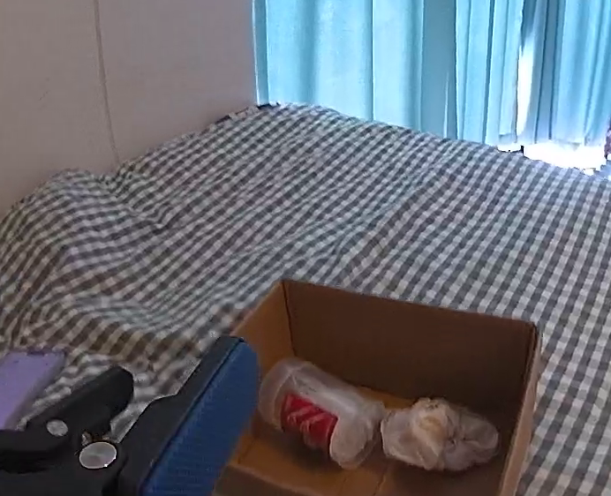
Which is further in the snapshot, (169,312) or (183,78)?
(183,78)

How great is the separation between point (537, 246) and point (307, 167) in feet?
1.214

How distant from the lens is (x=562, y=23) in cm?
201.6

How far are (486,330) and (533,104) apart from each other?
216.8cm

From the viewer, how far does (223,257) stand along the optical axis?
2.186 ft

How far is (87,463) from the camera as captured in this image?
7.9 cm

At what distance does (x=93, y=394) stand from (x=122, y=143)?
75.5 cm

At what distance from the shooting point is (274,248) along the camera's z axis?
2.138ft

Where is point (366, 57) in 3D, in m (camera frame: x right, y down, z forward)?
(0.147, -0.493, 1.353)

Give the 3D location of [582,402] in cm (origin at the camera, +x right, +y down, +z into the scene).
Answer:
(23.5, 14.3, 42.2)

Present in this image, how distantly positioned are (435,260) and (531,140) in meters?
1.988

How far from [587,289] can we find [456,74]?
1.292m

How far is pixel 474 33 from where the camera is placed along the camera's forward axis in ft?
5.621

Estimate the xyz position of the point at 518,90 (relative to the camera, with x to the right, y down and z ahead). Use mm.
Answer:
(937, -707, 2223)

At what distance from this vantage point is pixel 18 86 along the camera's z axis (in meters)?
0.687

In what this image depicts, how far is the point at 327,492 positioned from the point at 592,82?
7.463 feet

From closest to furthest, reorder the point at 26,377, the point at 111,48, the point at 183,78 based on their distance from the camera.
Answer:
the point at 26,377 → the point at 111,48 → the point at 183,78

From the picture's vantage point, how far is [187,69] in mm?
916

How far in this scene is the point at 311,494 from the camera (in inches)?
11.20

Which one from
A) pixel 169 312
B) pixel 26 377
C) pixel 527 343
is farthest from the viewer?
pixel 169 312

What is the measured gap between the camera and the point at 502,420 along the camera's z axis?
0.416 metres

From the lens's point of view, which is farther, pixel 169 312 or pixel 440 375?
pixel 169 312

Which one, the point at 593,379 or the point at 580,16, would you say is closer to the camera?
the point at 593,379
